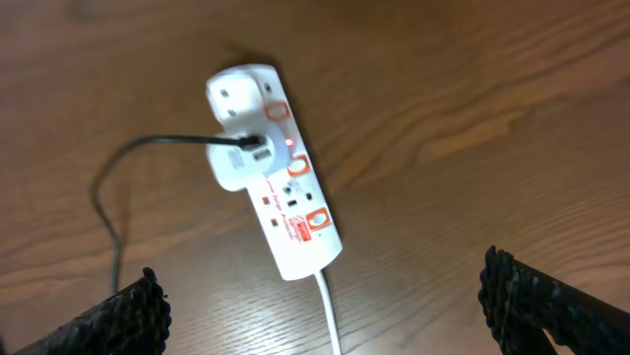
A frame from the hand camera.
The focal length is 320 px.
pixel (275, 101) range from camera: 30.0 cm
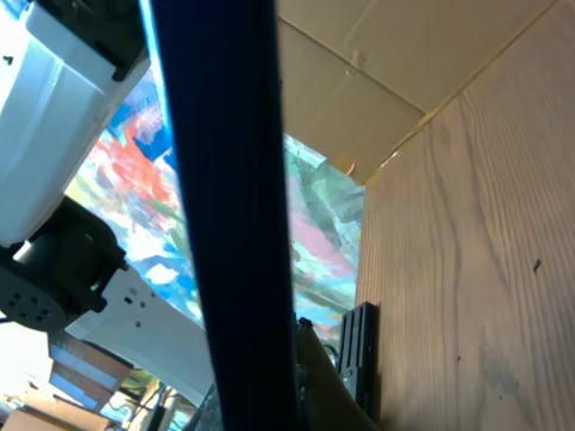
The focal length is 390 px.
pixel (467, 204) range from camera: 52.4 cm
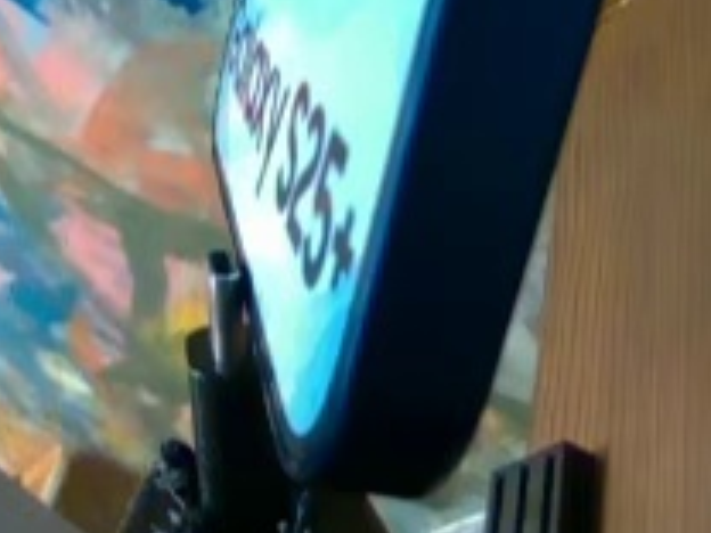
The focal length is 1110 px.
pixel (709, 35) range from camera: 68.4 cm
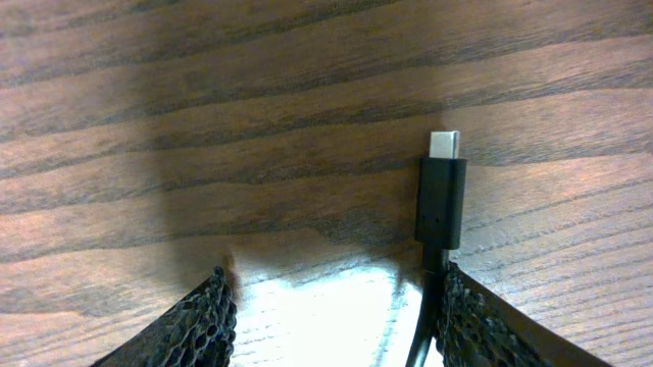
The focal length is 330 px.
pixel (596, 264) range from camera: 9.9 cm
